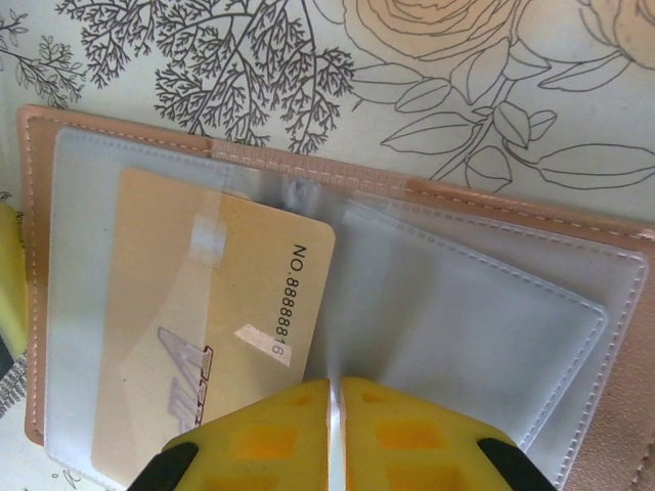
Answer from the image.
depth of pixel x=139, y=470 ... 11.5 centimeters
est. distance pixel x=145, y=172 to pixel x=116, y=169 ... 0.9 centimeters
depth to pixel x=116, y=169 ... 10.1 centimeters
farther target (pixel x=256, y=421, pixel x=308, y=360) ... Pixel x=308, y=360
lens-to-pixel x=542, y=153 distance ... 7.5 centimeters
